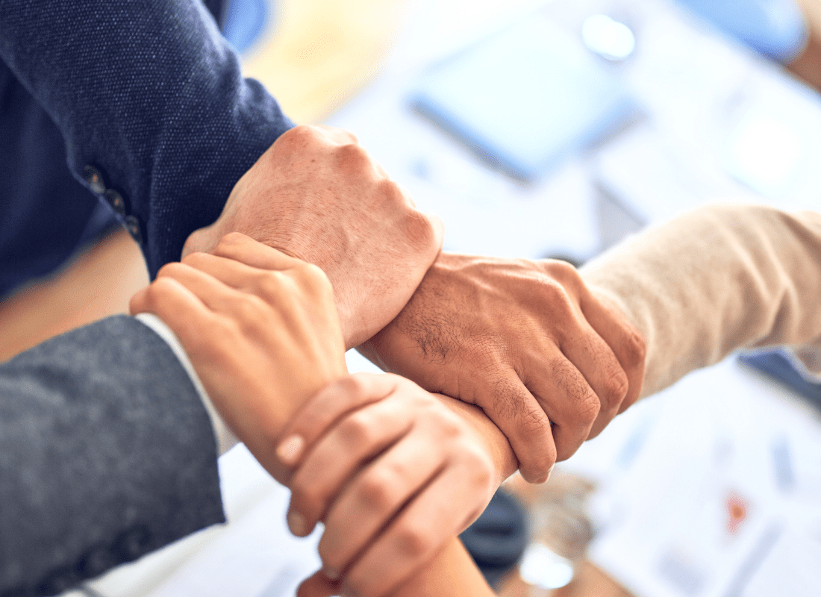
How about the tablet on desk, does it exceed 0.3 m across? No
